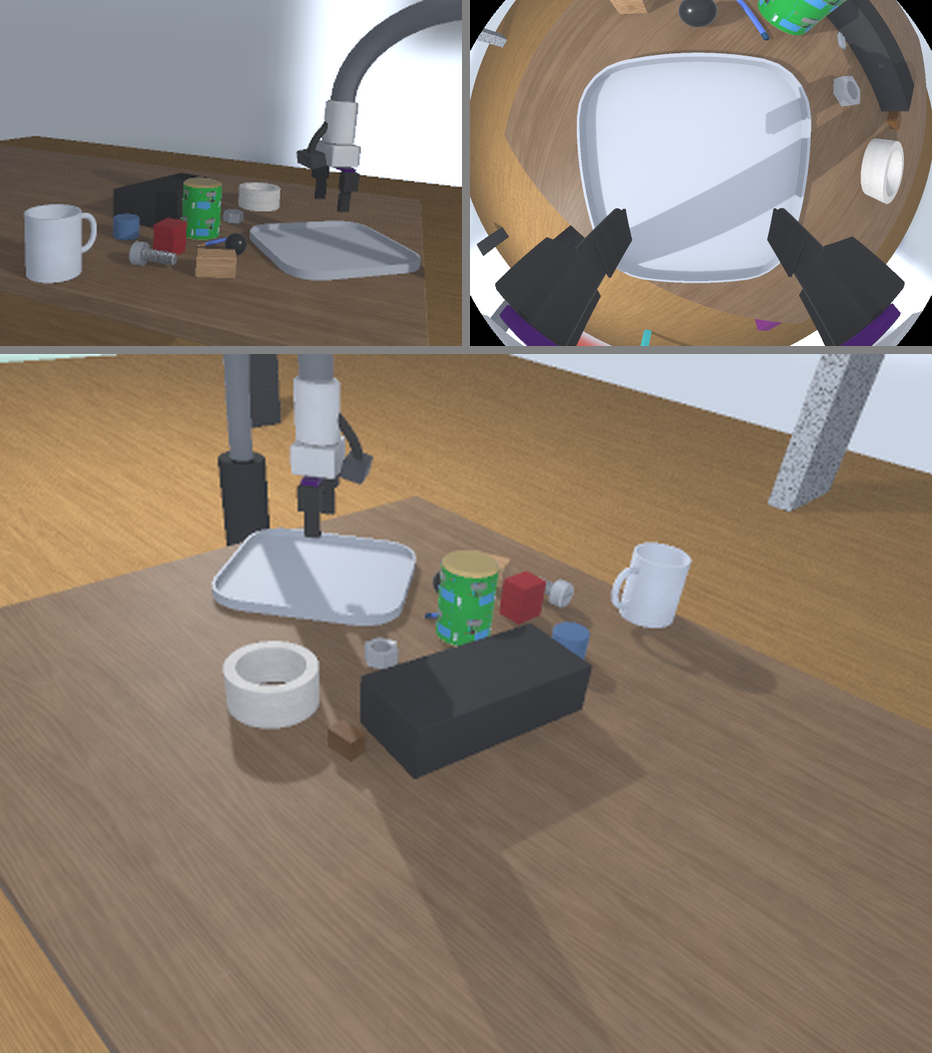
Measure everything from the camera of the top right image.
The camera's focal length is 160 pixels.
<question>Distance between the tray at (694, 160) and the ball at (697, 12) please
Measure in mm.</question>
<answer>approx. 149 millimetres</answer>
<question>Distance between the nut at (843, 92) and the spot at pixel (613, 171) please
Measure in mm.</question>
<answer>approx. 287 millimetres</answer>
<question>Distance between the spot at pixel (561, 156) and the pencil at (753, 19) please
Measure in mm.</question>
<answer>approx. 290 millimetres</answer>
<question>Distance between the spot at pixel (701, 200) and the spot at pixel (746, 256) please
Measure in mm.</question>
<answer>approx. 102 millimetres</answer>
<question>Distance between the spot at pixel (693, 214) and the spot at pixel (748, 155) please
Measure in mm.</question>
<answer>approx. 85 millimetres</answer>
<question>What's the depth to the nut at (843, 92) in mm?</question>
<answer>approx. 127 millimetres</answer>
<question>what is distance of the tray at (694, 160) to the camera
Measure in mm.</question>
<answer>approx. 159 millimetres</answer>
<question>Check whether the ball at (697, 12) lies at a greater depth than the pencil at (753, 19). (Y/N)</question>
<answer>N</answer>
